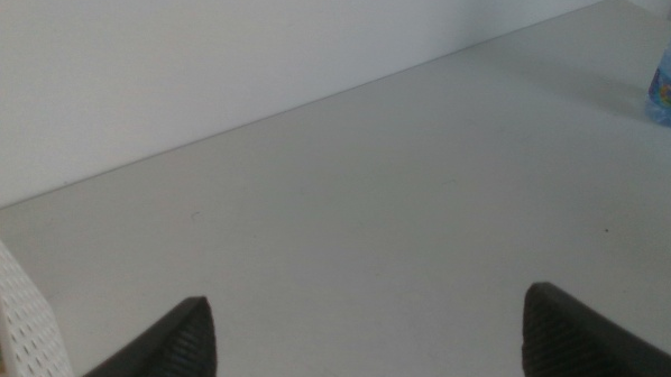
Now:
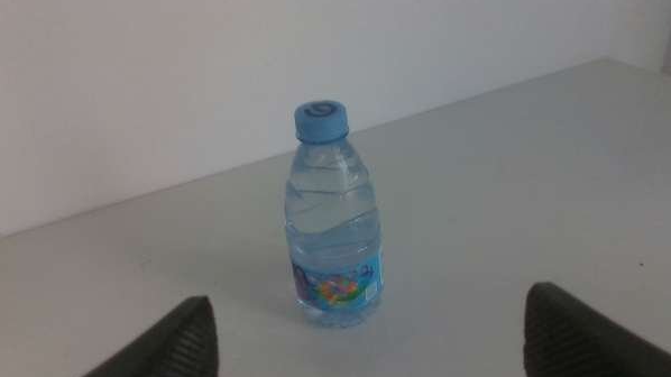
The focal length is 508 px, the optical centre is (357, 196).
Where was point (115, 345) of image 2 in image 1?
[180, 288]
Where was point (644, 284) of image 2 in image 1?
[606, 249]
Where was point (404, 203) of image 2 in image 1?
[412, 161]
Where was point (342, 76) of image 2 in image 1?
[359, 32]
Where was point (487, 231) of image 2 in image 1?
[482, 193]
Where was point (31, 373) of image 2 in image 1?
[118, 311]
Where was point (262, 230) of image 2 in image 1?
[289, 185]
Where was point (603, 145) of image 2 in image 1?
[596, 104]
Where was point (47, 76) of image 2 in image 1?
[96, 51]
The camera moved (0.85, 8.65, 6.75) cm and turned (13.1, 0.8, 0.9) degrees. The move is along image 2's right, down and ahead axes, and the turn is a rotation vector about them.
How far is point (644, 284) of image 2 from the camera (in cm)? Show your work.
In image 1: (606, 249)
Lens distortion: small
Corrected for the turn = (606, 249) rotated by (-13.1, -0.8, -0.9) degrees = (611, 366)
Shift in y = 366 - 284 = 82 px
Pixels from centre = 366 - 196 = 170 px
Depth = (focal length × move down - pixels from centre × move ahead) / shift = (508 × 8.65 - 170 × 6.75) / 82 = (4394.2 - 1147.5) / 82 = 3246.7 / 82 = 39.6 cm
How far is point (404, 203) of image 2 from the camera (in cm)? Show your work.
In image 1: (412, 161)
Lens distortion: small
Corrected for the turn = (412, 161) rotated by (-13.1, -0.8, -0.9) degrees = (406, 277)
Shift in y = 277 - 203 = 74 px
Pixels from centre = 277 - 196 = 81 px
Depth = (focal length × move down - pixels from centre × move ahead) / shift = (508 × 8.65 - 81 × 6.75) / 74 = (4394.2 - 546.75) / 74 = 3847.45 / 74 = 52.0 cm
